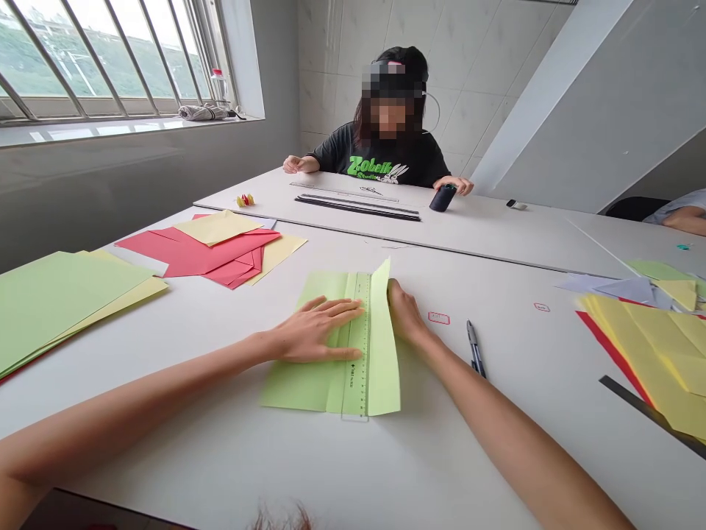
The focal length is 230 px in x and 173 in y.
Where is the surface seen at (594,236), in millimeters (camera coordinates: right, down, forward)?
(854, -133, 824)

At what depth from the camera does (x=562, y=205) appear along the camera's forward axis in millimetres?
1024

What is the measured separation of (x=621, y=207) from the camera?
1.345 meters

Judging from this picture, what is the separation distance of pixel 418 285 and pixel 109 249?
627 mm

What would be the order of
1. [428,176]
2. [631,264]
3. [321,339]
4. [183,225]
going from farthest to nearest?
[428,176] > [631,264] > [183,225] > [321,339]

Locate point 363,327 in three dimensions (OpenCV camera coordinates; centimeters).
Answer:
(1.7, 13.4, 37.7)

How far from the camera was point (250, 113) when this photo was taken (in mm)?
1173

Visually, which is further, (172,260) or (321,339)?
(172,260)

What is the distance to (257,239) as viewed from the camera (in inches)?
21.08

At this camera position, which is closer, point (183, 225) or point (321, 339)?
point (321, 339)

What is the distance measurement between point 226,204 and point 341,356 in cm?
62.7

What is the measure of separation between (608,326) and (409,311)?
0.433 m

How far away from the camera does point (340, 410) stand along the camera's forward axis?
275 mm

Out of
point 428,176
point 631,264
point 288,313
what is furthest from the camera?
point 428,176

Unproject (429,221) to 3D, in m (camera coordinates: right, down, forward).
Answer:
(0.238, -0.179, 0.722)

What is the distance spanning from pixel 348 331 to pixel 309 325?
0.247 feet

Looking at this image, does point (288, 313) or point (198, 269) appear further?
point (198, 269)

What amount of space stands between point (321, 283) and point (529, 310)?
16.34 inches

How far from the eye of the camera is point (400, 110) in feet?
2.441

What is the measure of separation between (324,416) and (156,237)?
0.563 metres

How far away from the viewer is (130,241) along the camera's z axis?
491 millimetres

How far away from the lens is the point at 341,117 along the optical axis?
4.961 feet

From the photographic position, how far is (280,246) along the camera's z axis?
532 millimetres
